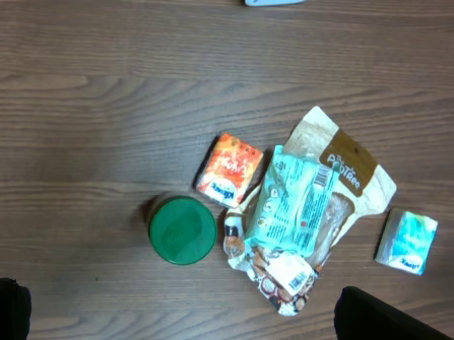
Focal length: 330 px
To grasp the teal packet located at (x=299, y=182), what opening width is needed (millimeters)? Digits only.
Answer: 72
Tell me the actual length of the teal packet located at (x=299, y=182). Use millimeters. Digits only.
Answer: 106
